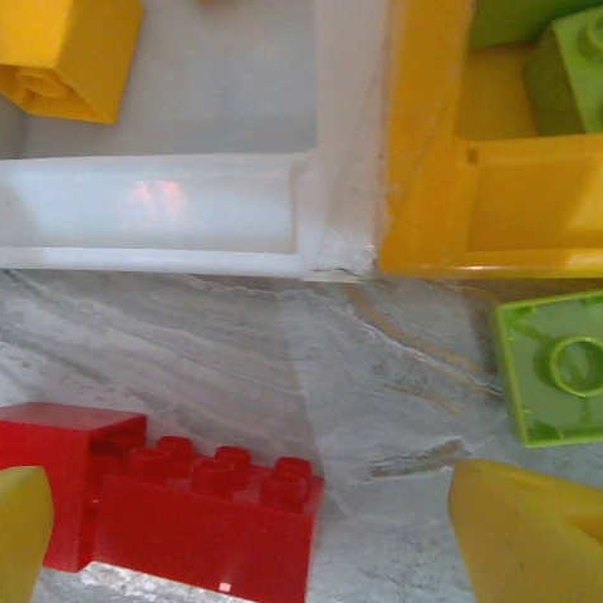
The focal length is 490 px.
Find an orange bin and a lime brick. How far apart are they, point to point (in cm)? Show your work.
Orange bin: at (426, 151), depth ≈ 7.9 cm
Lime brick: at (570, 364), depth ≈ 10.9 cm
Offset across the image ≈ 5.8 cm
Depth offset = 10.9 − 7.9 = 3.0 cm
Total distance = √(offset across the image² + depth offset²) = √(5.8² + 3.0²) = 6.5 cm
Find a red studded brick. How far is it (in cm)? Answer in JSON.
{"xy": [206, 515], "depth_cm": 10.3}
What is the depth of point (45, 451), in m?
0.11
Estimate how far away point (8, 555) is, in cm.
7.9
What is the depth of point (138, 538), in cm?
10.6
